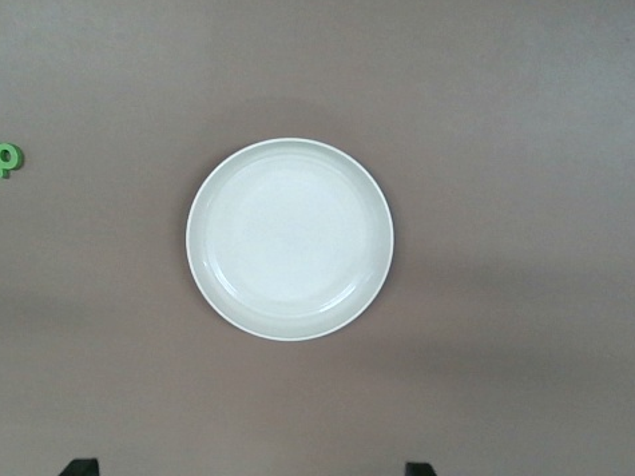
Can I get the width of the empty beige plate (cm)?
Roughly 19.9 centimetres.
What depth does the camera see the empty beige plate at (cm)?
Looks like 51.5 centimetres.
